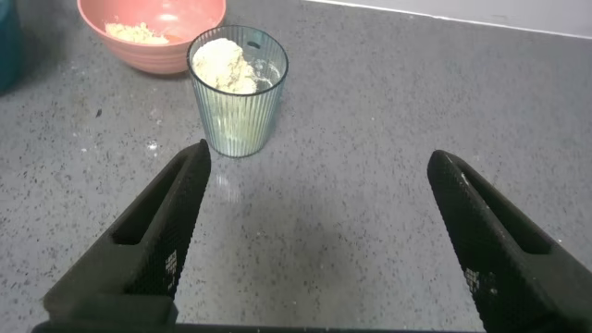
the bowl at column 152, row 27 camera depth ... 0.383 metres.
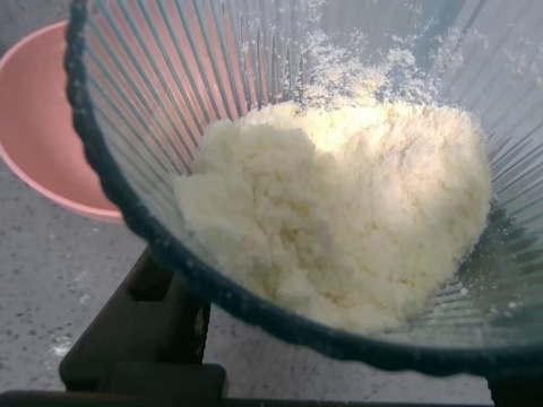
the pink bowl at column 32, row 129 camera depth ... 0.242 metres.
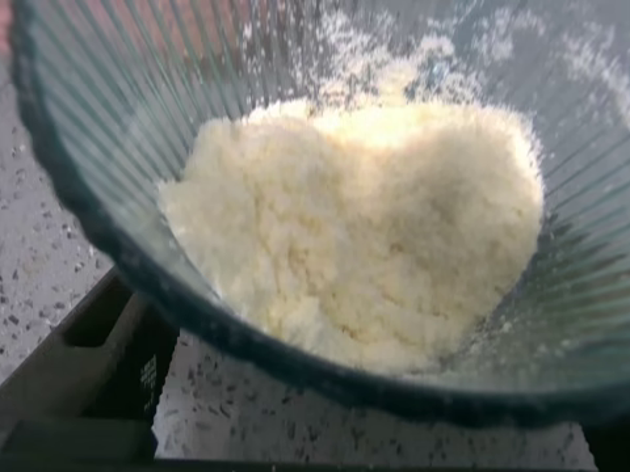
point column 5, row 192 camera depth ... 0.149 metres.
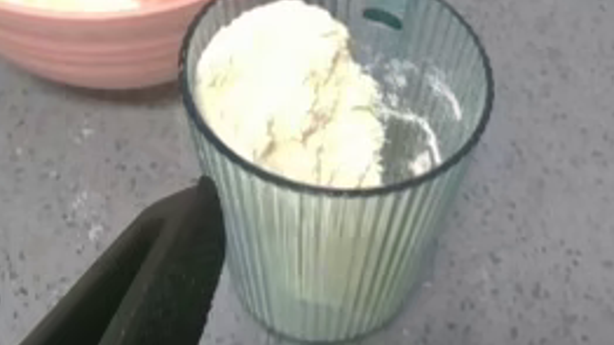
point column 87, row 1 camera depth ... 0.358 metres.
